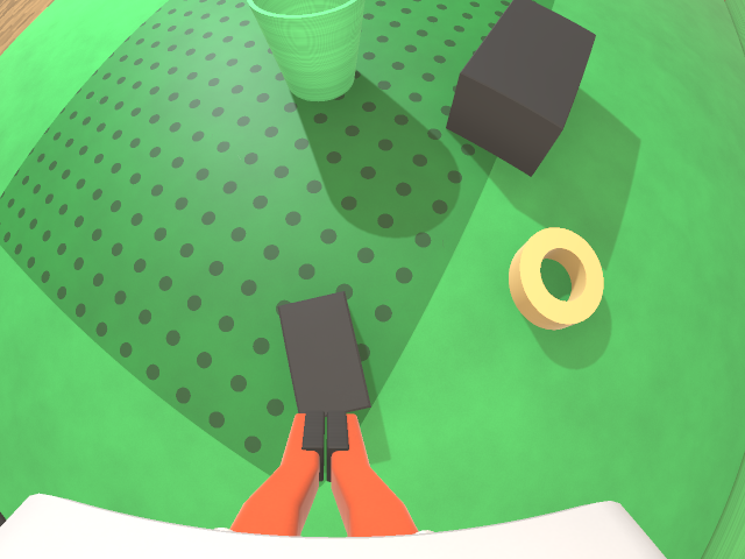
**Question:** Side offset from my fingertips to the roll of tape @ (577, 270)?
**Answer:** right by 6.0in

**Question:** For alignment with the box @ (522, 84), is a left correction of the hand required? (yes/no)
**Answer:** no

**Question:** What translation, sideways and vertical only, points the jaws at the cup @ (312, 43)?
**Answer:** left by 0.3in, up by 6.9in

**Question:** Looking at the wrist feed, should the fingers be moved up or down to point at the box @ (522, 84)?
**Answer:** up

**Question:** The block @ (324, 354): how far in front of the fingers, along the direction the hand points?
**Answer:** around 2.6in

